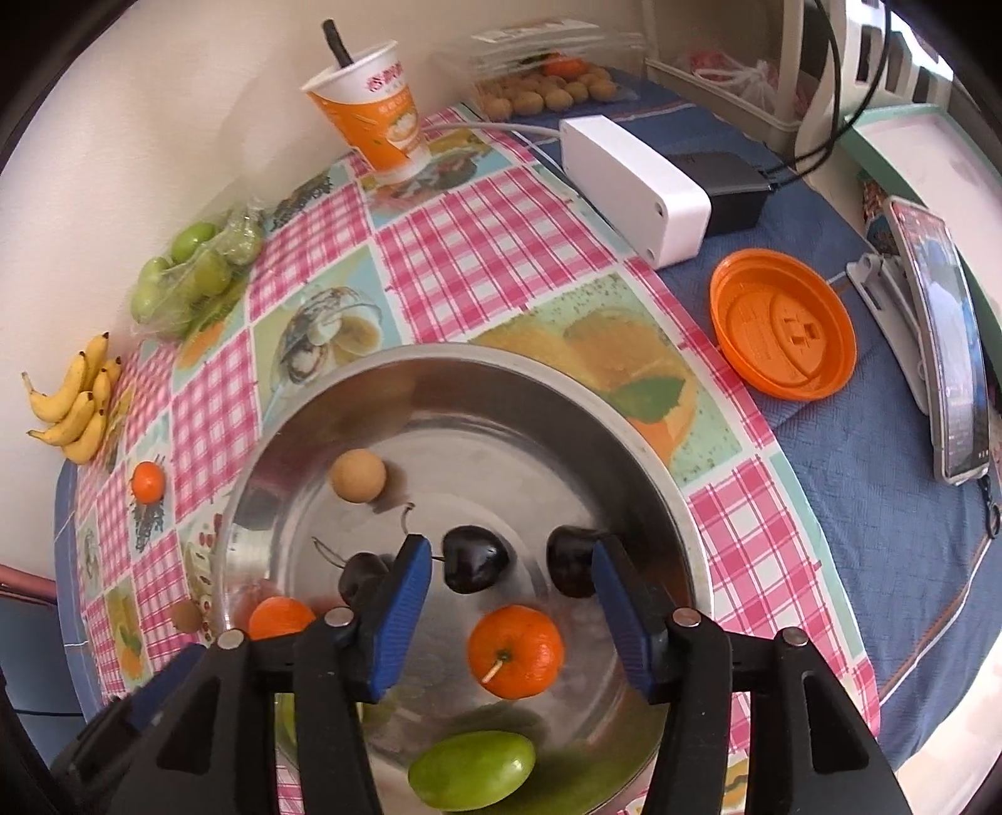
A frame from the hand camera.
**Question:** If this photo were printed on thin paper, held up to a light and viewed from the back, on which side would the orange lid be: left or right?
**Answer:** left

**Question:** If the goal is to get the orange lid nearer the photo's vertical midline, should I tap its left or right side?
**Answer:** right

**Question:** If a printer prints this photo starting from its top edge, which of the orange lid or the round tan longan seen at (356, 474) gets printed first?
**Answer:** the orange lid

